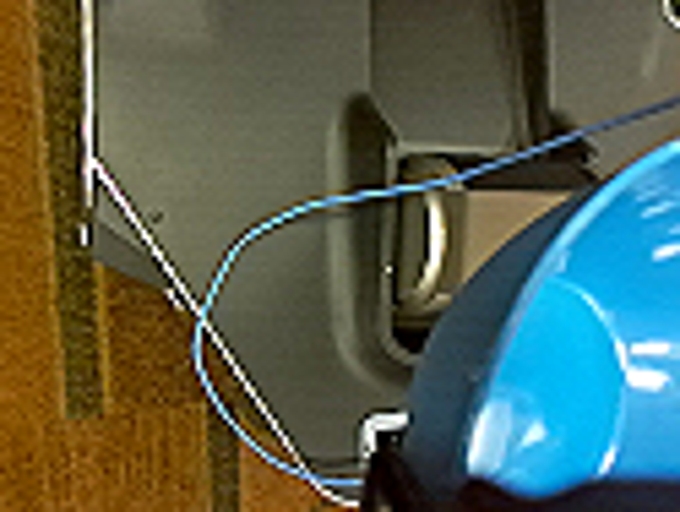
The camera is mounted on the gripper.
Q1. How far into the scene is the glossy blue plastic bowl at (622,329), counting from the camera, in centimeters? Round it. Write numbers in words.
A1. Nineteen centimetres.

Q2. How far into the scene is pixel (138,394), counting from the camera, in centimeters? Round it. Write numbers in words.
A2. Sixty-eight centimetres.

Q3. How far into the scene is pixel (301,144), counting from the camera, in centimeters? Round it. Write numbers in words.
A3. Thirty-nine centimetres.

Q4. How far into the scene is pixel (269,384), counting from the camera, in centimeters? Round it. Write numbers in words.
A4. Thirty-seven centimetres.

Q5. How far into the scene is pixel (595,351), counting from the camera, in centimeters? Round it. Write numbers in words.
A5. Nineteen centimetres.

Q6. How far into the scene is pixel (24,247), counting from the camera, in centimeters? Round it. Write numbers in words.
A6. Sixty-one centimetres.

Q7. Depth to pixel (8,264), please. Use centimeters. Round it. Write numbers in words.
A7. Sixty centimetres.

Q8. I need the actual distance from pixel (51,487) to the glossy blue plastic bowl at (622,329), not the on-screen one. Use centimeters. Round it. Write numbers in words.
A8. Seventy-four centimetres.

